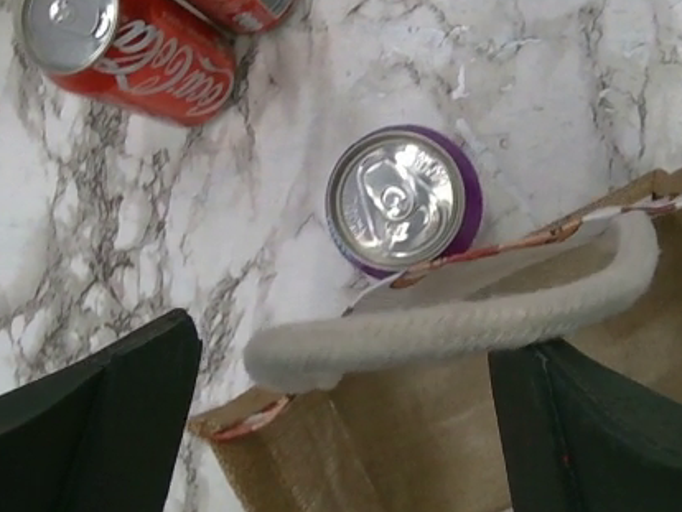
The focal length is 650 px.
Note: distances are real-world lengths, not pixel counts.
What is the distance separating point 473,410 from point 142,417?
0.874ft

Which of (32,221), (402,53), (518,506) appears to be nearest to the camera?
(518,506)

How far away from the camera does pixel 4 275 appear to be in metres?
0.436

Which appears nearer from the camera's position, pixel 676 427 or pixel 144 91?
pixel 676 427

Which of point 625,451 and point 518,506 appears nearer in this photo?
point 625,451

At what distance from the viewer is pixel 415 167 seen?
0.247 meters

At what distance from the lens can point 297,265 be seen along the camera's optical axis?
1.251ft

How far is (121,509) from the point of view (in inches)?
4.23

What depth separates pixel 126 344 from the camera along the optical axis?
0.118 m

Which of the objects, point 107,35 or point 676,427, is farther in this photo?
point 107,35

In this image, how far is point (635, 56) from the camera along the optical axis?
0.329 metres

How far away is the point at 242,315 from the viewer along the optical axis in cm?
39.1

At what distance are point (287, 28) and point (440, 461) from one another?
26.4 centimetres

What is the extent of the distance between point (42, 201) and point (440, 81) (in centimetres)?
26.7

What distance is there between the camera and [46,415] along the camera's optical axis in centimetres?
8.8

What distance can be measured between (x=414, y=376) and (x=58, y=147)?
26.9 centimetres

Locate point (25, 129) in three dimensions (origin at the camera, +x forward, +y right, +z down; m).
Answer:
(0.430, -0.206, -0.083)

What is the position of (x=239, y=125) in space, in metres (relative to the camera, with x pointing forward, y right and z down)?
(0.389, -0.060, -0.078)

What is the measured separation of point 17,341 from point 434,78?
1.038 feet

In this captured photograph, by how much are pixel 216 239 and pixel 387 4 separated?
6.72 inches

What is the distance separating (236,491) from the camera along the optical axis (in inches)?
8.77

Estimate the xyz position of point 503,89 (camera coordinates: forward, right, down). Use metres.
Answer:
(0.348, 0.089, -0.091)

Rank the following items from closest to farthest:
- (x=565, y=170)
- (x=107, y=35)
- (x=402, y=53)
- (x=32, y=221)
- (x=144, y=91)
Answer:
(x=107, y=35) → (x=144, y=91) → (x=565, y=170) → (x=402, y=53) → (x=32, y=221)
